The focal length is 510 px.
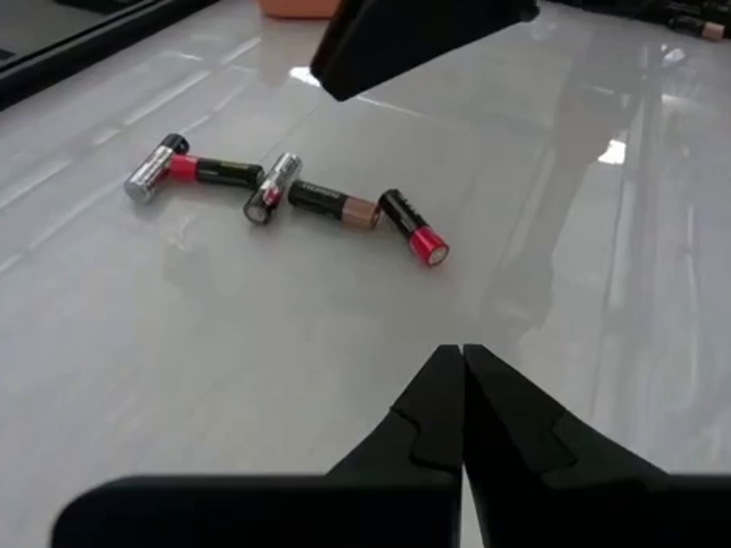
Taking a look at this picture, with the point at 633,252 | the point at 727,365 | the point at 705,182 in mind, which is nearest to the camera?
the point at 727,365

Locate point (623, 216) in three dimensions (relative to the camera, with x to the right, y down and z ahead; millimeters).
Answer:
(150, -33, 281)

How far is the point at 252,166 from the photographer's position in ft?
0.923

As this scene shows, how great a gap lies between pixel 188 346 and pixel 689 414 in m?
0.209

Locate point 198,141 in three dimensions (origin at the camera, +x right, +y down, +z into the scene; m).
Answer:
(-0.102, -0.081, 0.321)

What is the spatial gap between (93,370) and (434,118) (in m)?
0.255

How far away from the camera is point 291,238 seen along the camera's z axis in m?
0.262

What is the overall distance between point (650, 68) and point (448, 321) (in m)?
0.346

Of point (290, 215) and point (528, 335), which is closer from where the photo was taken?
point (528, 335)

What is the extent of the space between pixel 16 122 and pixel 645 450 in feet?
1.271

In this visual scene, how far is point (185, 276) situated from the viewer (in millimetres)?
244

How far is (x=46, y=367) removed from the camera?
20.9cm

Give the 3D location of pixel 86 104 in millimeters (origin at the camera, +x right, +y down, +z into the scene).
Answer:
(-181, -111, 347)

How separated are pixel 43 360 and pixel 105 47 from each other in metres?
0.277

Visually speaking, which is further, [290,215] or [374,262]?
[290,215]

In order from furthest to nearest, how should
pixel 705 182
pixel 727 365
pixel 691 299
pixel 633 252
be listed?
pixel 705 182 → pixel 633 252 → pixel 691 299 → pixel 727 365

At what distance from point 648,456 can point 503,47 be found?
36.5cm

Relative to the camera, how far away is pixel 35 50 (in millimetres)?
360

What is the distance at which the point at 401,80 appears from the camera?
38.3cm

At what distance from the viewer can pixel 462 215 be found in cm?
27.8

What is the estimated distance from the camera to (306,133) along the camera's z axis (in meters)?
0.330

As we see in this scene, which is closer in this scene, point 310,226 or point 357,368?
point 357,368

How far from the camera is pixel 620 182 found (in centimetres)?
30.4
